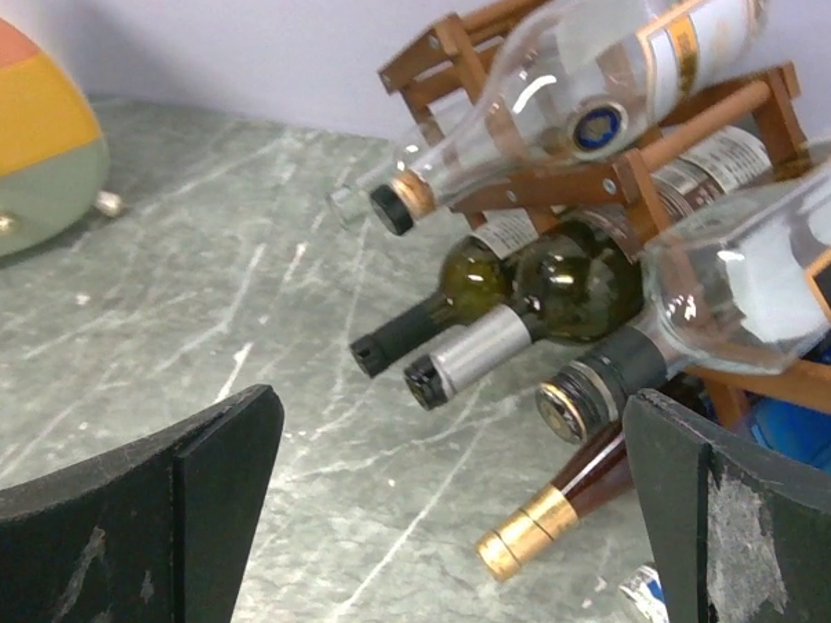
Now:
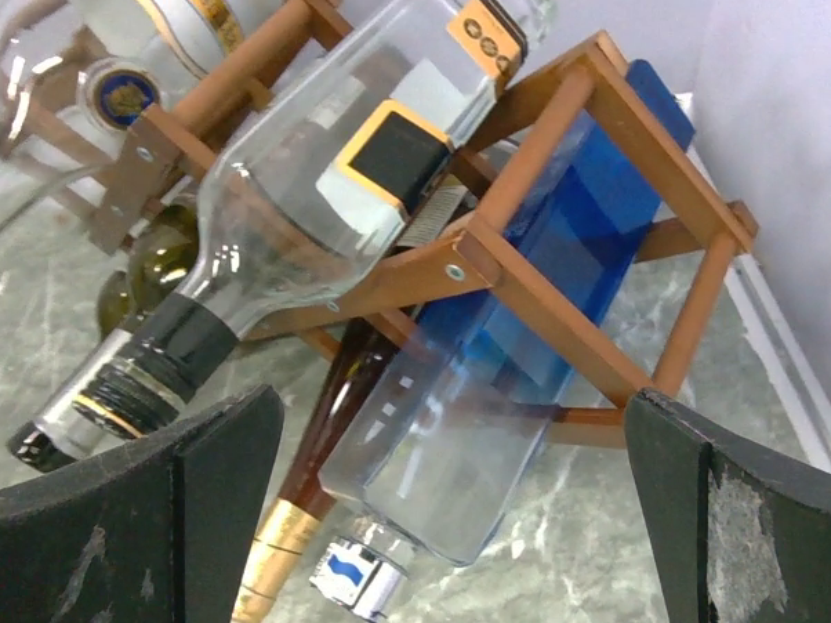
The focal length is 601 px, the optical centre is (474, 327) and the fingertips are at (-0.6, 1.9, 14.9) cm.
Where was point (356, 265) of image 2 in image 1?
[779, 358]
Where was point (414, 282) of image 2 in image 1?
[823, 393]
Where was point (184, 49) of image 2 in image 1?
[653, 97]
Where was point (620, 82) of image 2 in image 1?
out of view
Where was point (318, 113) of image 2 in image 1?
[804, 226]
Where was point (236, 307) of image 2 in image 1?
[674, 355]
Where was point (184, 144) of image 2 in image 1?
[645, 191]
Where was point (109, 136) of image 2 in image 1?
[571, 149]
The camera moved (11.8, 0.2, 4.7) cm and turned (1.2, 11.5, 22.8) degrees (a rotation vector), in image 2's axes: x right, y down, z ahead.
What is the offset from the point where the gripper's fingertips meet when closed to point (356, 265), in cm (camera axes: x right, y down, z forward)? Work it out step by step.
Match in image 1: (779, 358)
Lens distortion: small
Without the rotation = (779, 358) rotated by (-1.2, -11.5, -22.8) degrees = (634, 279)
Disparity in x = 634 − 356 = 278 px
Pixels from centre = 634 − 474 = 160 px
Depth = (focal length × move right − pixels from centre × move ahead) ÷ disparity = (601 × 11.8 − 160 × 4.7) ÷ 278 = (7091.8 − 752) ÷ 278 = 6339.8 ÷ 278 = 22.8 cm
Right of the camera = (x − centre x) × depth ÷ focal length = (356 − 474) × 22.8 ÷ 601 = -4.5 cm
Down from the camera = (y − centre y) × depth ÷ focal length = (265 − 327) × 22.8 ÷ 601 = -2.4 cm
From the fingertips = (right, down, depth) − fingertips = (-4.5, -2.4, 22.8) − (-0.6, 1.9, 14.9) = (-3.9, -4.3, 7.9) cm
Between the fingers? no
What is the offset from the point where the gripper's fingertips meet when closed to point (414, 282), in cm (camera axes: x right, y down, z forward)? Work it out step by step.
Match in image 1: (823, 393)
Lens distortion: small
Without the rotation = (823, 393) rotated by (-1.2, -11.5, -22.8) degrees = (680, 293)
Disparity in x = 680 − 414 = 266 px
Pixels from centre = 680 − 474 = 206 px
Depth = (focal length × move right − pixels from centre × move ahead) ÷ disparity = (601 × 11.8 − 206 × 4.7) ÷ 266 = (7091.8 − 968.2) ÷ 266 = 6123.6 ÷ 266 = 23.0 cm
Right of the camera = (x − centre x) × depth ÷ focal length = (414 − 474) × 23.0 ÷ 601 = -2.3 cm
Down from the camera = (y − centre y) × depth ÷ focal length = (282 − 327) × 23.0 ÷ 601 = -1.7 cm
From the fingertips = (right, down, depth) − fingertips = (-2.3, -1.7, 23.0) − (-0.6, 1.9, 14.9) = (-1.7, -3.6, 8.1) cm
Between the fingers? no
